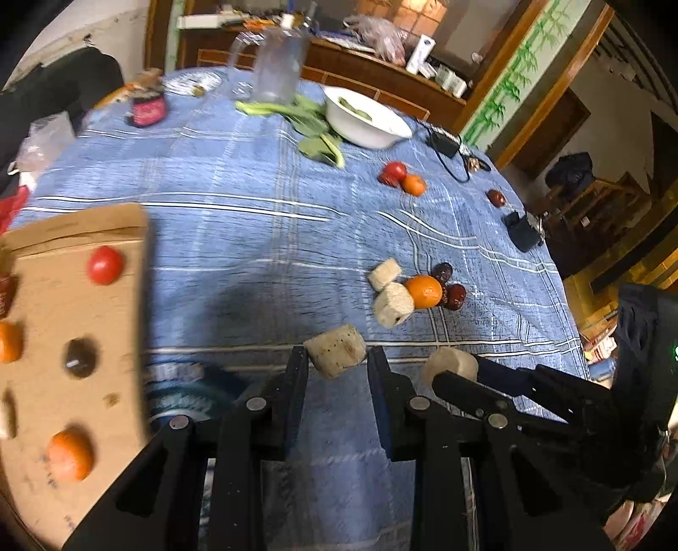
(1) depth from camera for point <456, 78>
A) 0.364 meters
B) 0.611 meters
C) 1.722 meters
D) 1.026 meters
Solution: B) 0.611 meters
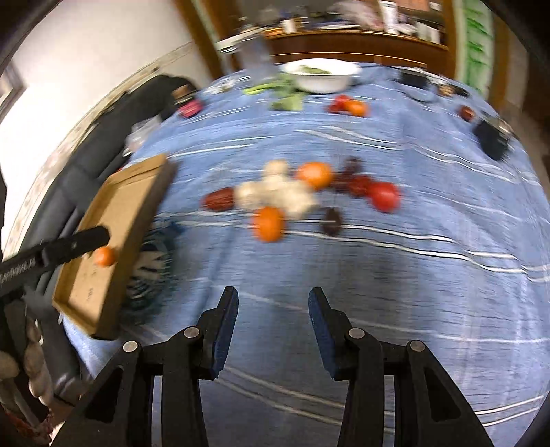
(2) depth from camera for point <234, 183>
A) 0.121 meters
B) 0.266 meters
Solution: B) 0.266 meters
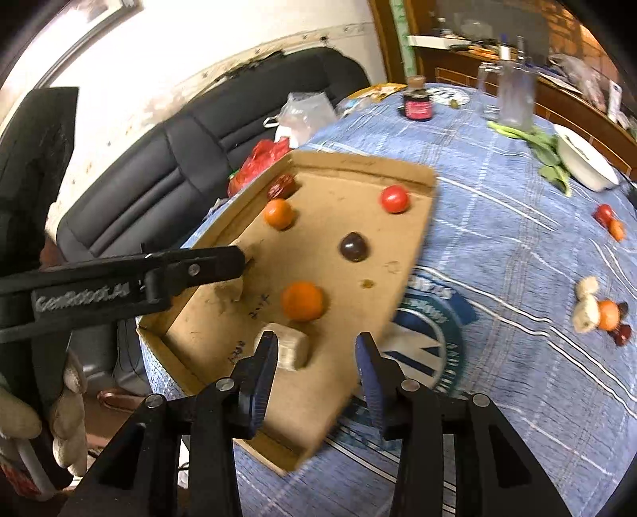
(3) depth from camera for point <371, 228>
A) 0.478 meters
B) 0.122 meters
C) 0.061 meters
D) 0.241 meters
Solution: D) 0.241 meters
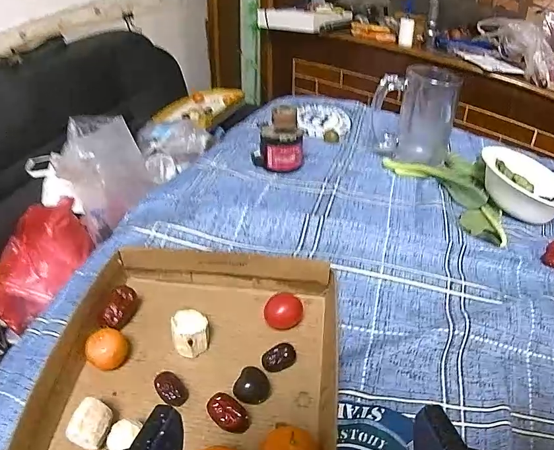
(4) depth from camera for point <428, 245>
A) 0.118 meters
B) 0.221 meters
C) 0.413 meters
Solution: C) 0.413 meters
